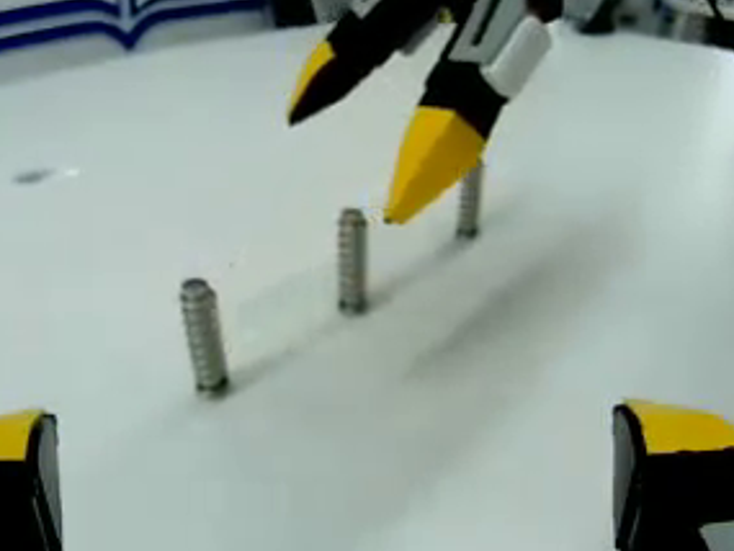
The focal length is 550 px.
Any pins in view?
Yes
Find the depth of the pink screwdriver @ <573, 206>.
I can't answer that: there isn't a pink screwdriver in the photo.
Relative to the spot at pixel <217, 485>, how far back does the spot at pixel <482, 253> sit?
Something like 0.152 m.
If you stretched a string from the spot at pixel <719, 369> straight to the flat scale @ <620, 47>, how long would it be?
There isn't a flat scale in this view.
